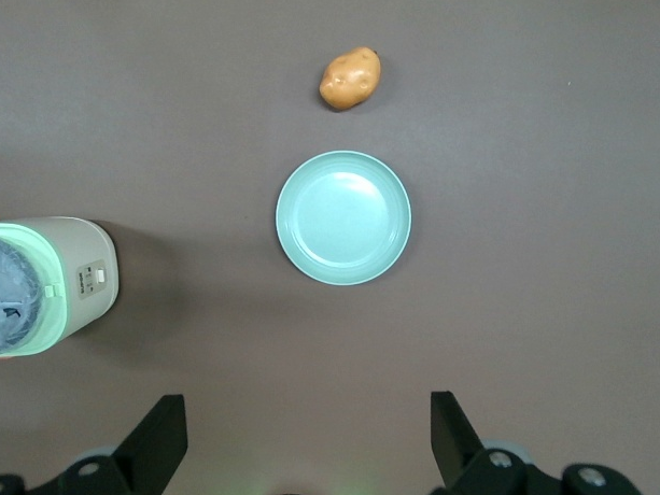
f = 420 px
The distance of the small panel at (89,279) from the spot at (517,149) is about 629 millimeters.
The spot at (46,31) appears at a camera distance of 601 millimeters.
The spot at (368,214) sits 620 millimeters from the camera.
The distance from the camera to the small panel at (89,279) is 550 millimeters.
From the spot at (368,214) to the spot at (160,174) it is 318 millimeters.
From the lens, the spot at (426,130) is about 610 millimeters away.
